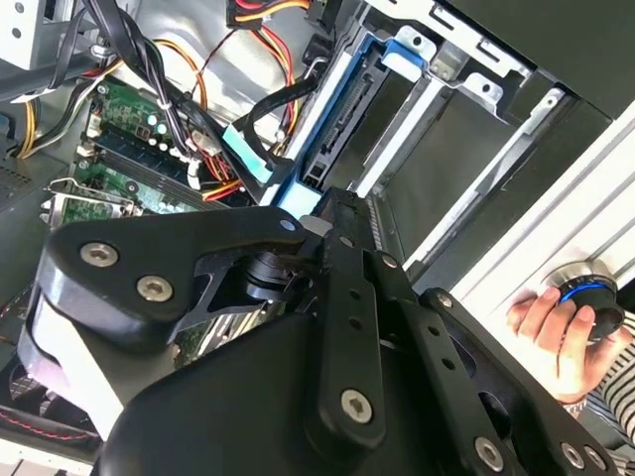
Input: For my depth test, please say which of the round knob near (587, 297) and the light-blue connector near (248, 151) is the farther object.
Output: round knob
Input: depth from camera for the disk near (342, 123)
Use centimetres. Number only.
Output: 18.0
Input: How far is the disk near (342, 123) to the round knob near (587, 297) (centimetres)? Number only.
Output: 33.8
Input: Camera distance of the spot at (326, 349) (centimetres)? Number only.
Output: 7.1
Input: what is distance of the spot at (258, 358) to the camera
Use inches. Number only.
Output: 2.8
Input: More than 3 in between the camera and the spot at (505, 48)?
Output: yes
